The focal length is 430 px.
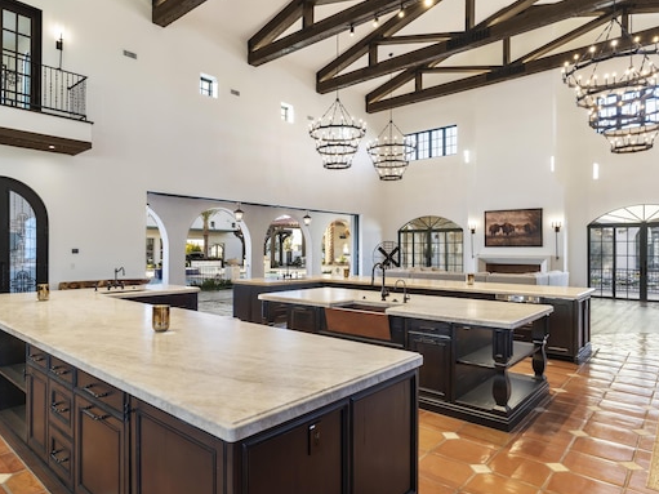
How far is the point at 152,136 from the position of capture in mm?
8981

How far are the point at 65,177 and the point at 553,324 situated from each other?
8284mm

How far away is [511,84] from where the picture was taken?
13118mm

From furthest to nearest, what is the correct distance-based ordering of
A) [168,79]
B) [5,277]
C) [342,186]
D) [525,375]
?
1. [342,186]
2. [168,79]
3. [5,277]
4. [525,375]

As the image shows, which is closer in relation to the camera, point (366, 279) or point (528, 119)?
point (366, 279)

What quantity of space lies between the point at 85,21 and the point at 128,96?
147 cm

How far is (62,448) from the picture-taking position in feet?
6.98

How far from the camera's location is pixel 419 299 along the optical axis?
445cm

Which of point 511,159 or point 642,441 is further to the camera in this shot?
point 511,159

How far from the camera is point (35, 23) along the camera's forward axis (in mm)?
7304

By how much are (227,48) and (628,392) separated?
10322 millimetres

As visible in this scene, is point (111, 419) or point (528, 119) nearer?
point (111, 419)

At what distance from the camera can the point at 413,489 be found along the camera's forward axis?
216cm

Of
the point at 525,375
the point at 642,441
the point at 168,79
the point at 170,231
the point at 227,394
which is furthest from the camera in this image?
the point at 170,231

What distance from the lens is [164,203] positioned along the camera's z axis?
37.5 feet

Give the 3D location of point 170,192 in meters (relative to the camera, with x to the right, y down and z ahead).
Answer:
(-3.54, -1.21, 9.36)

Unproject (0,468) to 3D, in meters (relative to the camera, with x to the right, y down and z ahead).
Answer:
(-2.04, 1.38, 2.55)

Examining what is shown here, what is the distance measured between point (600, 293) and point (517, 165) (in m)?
4.37

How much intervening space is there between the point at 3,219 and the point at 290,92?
7942 millimetres

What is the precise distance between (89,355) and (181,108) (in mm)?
8731

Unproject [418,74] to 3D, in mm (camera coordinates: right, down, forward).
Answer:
(2730, -5354, 13522)

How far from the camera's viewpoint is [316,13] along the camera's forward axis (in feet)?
33.9

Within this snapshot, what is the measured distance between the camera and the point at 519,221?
42.7 feet
